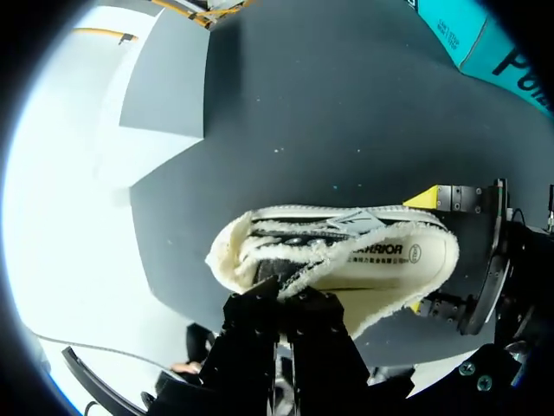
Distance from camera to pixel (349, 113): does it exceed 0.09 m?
Yes
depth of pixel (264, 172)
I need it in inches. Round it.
Roughly 8 in.
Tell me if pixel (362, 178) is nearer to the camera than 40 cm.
Yes
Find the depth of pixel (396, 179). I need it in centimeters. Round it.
15 cm, roughly.
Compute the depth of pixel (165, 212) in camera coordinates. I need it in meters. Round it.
I'd say 0.31 m.
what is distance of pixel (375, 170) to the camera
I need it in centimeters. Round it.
It's about 16 cm away.
